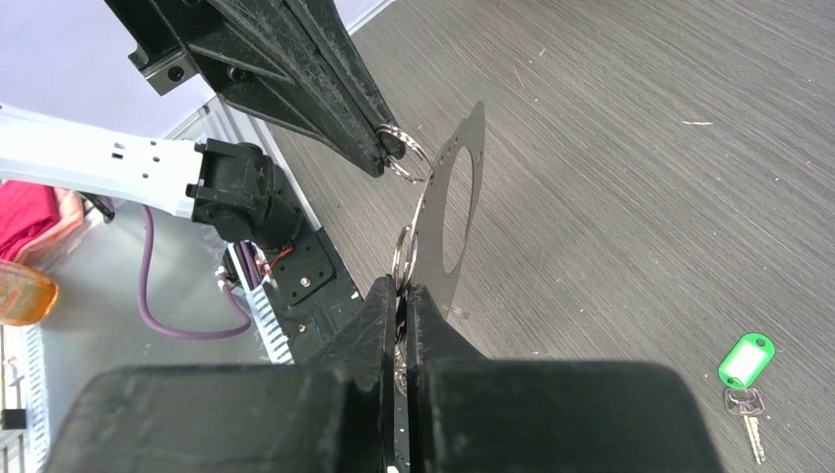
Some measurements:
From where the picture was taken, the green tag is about thirty-three centimetres away.
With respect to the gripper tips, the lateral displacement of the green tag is twenty-seven centimetres to the right.
